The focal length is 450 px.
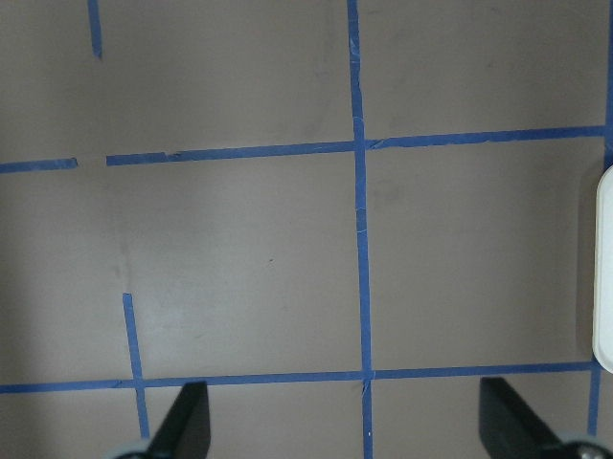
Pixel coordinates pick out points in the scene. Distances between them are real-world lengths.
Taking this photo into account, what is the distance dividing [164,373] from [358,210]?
0.271m

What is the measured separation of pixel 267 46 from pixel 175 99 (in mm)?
102

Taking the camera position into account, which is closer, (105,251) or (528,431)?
(528,431)

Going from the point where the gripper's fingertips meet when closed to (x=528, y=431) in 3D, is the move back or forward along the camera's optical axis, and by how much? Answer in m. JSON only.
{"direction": "back", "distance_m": 0.048}

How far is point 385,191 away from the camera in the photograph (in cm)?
43.8

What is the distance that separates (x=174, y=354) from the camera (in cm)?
47.5

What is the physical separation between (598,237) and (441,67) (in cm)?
22.6

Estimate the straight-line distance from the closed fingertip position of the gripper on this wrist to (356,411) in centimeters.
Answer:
35.0

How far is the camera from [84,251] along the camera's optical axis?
18.05 inches

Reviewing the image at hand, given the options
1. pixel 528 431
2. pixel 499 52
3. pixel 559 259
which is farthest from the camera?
pixel 559 259

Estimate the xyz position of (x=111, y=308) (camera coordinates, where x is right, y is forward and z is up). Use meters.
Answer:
(-0.207, 0.468, -0.083)

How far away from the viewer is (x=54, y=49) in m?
0.425

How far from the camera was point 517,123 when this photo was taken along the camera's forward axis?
42.2 cm

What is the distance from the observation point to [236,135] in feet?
1.421

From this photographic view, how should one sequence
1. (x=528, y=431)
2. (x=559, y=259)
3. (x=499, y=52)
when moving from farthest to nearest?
1. (x=559, y=259)
2. (x=499, y=52)
3. (x=528, y=431)

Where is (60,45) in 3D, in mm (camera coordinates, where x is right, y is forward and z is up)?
(-237, 424, 177)

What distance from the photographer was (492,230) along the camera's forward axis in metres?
0.441

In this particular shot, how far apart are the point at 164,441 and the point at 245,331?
0.362 meters

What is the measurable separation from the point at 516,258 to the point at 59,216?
1.519ft

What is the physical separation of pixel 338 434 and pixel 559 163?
360 millimetres

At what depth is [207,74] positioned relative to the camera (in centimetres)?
42.4

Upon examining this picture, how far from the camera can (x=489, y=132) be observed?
42.4cm

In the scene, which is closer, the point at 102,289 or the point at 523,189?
the point at 523,189

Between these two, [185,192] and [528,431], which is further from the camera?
[185,192]

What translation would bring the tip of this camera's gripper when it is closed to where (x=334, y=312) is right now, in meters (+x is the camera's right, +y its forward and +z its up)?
(0.015, 0.300, -0.028)

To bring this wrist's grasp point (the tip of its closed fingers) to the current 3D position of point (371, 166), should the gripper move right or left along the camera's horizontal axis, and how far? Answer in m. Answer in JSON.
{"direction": "right", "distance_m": 0.049}

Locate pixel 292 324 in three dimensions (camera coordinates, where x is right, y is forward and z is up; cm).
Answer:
(-1.7, 46.5, -9.9)
